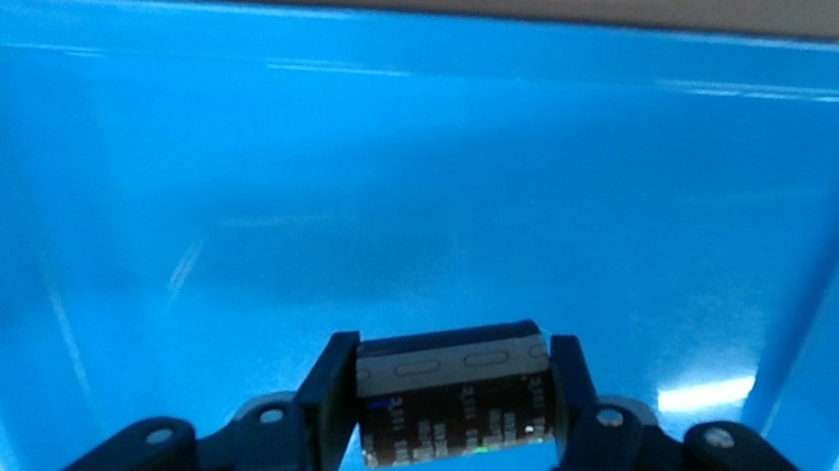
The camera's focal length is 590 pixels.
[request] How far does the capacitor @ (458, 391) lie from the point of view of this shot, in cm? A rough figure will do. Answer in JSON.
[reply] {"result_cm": 14}
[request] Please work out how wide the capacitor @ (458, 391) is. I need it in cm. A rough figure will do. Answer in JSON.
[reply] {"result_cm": 3}
